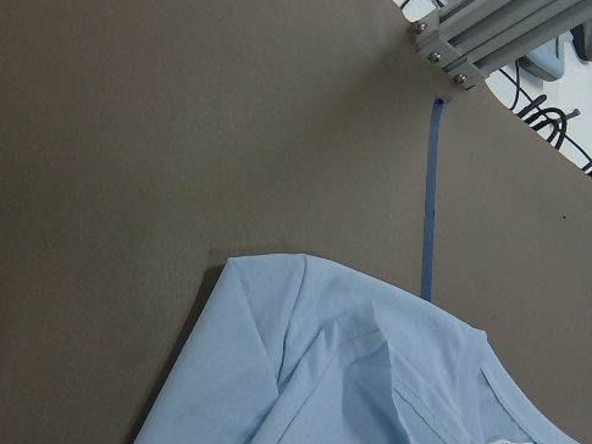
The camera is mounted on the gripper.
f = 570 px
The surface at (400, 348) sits 13.3 inches from the camera.
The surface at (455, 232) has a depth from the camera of 16.1 inches.
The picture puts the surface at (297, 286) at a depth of 11.9 inches.
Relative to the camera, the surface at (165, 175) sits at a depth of 10.8 inches.
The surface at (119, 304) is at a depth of 9.5 inches.
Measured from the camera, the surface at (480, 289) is 16.0 inches away.
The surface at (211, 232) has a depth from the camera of 11.1 inches.
